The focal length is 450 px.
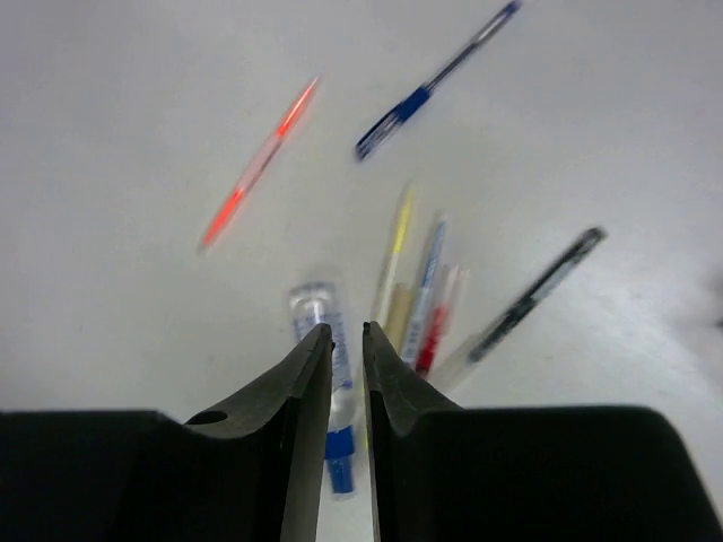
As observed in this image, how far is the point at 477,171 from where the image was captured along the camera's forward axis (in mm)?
290

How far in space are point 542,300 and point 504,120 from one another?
0.120m

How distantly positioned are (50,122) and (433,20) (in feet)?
1.034

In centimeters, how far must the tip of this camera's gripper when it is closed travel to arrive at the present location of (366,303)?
14.4

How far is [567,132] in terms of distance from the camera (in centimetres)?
28.2

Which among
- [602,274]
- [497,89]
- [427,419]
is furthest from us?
[497,89]

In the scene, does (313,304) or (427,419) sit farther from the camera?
(313,304)

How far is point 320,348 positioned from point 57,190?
0.345m

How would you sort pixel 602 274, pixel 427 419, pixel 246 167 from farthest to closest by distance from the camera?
pixel 246 167 > pixel 602 274 > pixel 427 419

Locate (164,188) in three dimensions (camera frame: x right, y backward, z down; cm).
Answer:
(-15.0, -33.4, -6.5)

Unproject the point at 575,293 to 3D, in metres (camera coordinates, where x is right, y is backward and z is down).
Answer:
(0.129, -0.270, 0.011)

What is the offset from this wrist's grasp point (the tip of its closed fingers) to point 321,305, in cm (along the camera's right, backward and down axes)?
(-2.3, -15.0, 0.2)

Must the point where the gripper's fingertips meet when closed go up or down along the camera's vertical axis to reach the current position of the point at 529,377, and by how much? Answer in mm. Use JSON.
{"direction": "down", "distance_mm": 43}

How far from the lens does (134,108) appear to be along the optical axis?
34.8cm

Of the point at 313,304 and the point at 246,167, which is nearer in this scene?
the point at 313,304

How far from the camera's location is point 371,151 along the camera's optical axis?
305mm

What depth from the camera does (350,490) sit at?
28.1 centimetres

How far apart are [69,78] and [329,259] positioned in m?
0.274

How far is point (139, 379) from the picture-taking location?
1.046 feet

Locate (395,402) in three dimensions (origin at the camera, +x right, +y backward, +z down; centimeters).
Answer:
(0.6, -8.1, 2.3)

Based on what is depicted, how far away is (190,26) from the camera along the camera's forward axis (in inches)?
13.63

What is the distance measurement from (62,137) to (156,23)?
0.119 m

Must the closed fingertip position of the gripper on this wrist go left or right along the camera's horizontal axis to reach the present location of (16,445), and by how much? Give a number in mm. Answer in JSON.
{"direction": "left", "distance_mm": 20}

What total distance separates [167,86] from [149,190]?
83 millimetres

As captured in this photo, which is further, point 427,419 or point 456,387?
point 456,387

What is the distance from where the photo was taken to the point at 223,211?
0.322 m

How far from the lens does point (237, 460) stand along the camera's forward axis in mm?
46
